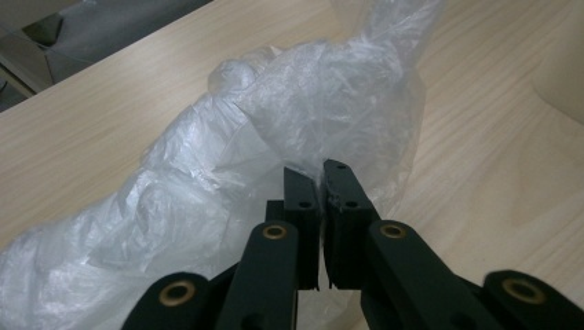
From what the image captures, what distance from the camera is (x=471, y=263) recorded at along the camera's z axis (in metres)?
0.152

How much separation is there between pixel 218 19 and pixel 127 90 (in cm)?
12.1

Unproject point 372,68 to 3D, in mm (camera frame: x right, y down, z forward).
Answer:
(35, -42, 128)

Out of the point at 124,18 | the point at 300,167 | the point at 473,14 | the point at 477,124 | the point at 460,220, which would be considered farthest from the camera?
the point at 124,18

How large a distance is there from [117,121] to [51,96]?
0.327ft

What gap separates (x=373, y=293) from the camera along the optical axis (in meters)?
0.073

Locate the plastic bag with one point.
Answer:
[276,124]

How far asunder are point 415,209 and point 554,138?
100mm

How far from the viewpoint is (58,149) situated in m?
0.249

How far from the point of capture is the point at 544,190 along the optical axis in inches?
6.52

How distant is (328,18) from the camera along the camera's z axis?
28.8 cm

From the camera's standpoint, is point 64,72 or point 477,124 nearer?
point 477,124

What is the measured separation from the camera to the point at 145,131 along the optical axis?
24.3 cm

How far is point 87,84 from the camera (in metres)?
0.295

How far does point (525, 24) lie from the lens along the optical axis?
9.47 inches

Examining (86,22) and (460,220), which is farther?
(86,22)

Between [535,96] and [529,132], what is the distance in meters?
0.033

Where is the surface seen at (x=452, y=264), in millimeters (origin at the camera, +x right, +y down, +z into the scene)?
(83, 51, 153)
